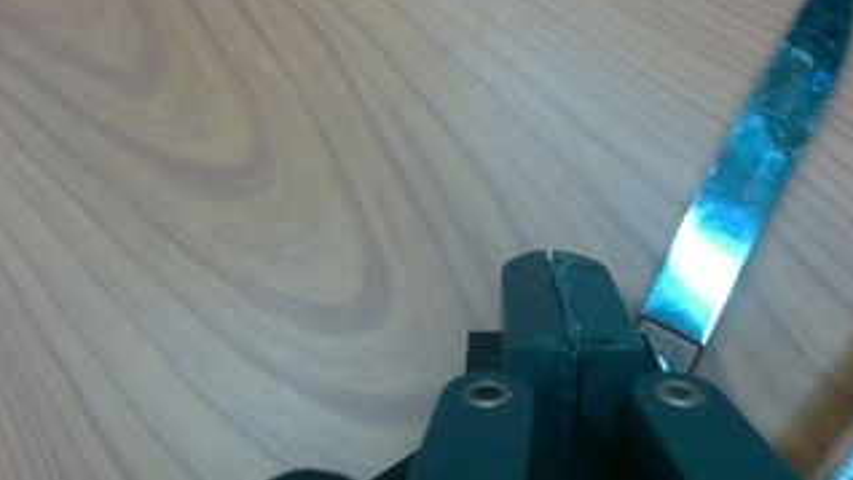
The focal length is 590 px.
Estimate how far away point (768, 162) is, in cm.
12.4
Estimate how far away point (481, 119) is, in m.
0.14
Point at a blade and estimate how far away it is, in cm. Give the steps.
Pixel: (749, 170)
Endpoints: (730, 135), (793, 166)
Size in the image = √((793 - 730)² + (166 - 135)²) = 70 px
Real size ≈ 1.4 cm
Depth = focal length × real size / size in the image = 590 × 1.4 / 70 = 11.8 cm
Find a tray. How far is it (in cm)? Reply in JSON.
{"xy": [205, 213], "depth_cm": 13.5}
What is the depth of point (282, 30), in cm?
15.4
